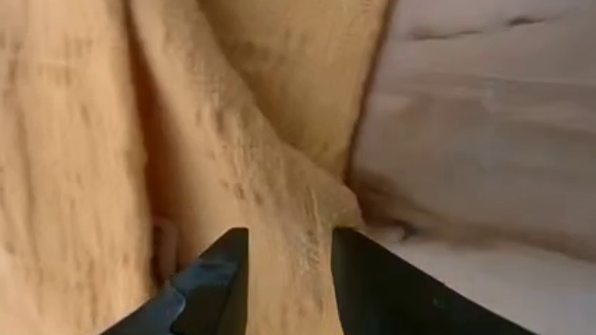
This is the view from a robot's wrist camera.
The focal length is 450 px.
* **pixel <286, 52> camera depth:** 0.114 m
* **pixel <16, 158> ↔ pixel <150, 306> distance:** 0.114 m
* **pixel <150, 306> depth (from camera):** 0.062 m
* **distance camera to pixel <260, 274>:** 0.125 m
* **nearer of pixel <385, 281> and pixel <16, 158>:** pixel <385, 281>
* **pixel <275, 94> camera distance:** 0.118 m
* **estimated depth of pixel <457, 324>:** 0.063 m
